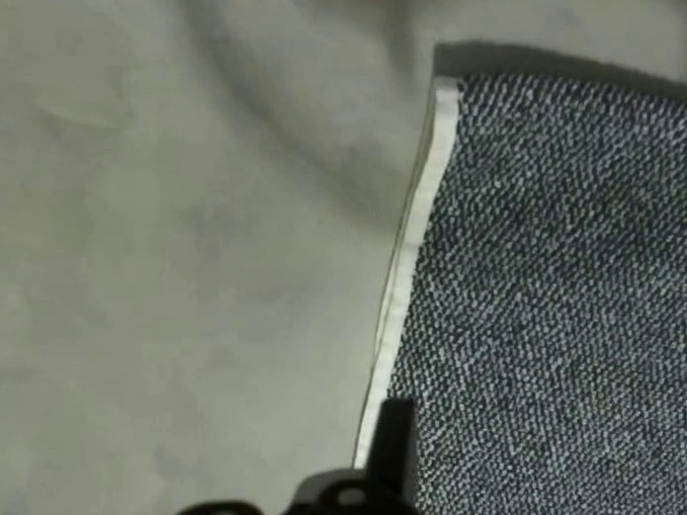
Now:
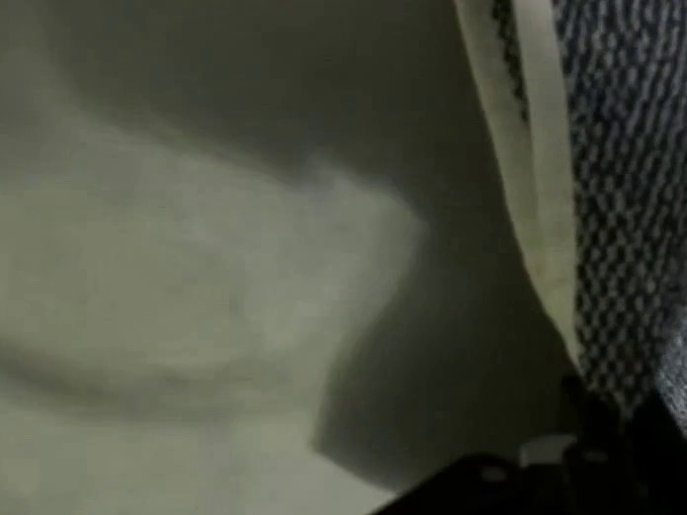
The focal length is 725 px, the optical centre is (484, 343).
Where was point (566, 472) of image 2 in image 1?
on the gripper
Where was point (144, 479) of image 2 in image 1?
[11, 188]
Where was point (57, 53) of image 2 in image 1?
out of view
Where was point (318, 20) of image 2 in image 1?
out of view
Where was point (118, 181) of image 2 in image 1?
out of view
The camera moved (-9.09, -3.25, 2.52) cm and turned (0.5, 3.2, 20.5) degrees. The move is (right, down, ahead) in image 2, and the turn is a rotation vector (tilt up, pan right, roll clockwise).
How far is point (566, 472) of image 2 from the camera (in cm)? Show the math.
Match in image 1: it moves with the camera, so can't triangulate
Depth by eye ≈ 12.2 cm
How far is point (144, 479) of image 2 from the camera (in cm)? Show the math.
Match in image 1: (11, 188)
Lens distortion: small
Corrected for the turn = (11, 188) rotated by (-0.5, -3.2, -20.5) degrees = (-73, 378)
Shift in x = -73 − 144 = -217 px
Pixels from centre = -73 − 484 = -557 px
Depth = (focal length × move right − pixels from centre × move ahead) ÷ shift = (725 × (-9.09) − (-557) × 2.52) ÷ (-217) = (-6590.25 − (-1403.64)) ÷ (-217) = -5186.61 ÷ (-217) = 23.9 cm
